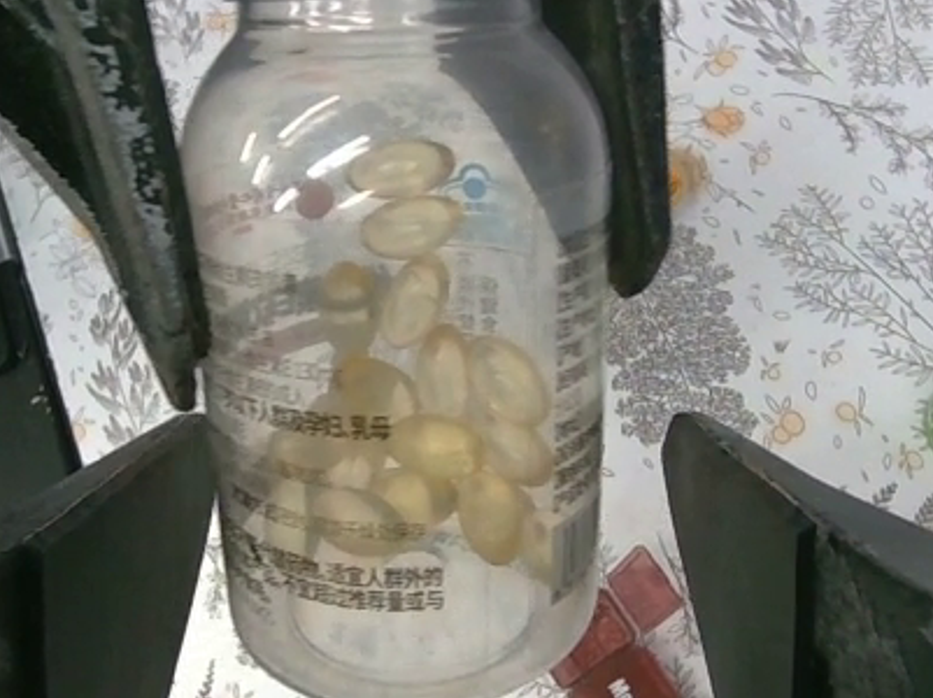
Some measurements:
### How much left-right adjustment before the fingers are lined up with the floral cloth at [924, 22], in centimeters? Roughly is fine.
Just about 26 centimeters right.

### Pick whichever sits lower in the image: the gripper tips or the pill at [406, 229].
The gripper tips are lower in the image.

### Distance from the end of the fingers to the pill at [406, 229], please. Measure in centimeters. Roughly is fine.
The fingertips are 6 centimeters from the pill at [406, 229].

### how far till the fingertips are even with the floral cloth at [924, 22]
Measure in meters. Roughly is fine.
The floral cloth at [924, 22]: 0.34 meters.

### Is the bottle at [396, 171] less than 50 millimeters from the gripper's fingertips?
no

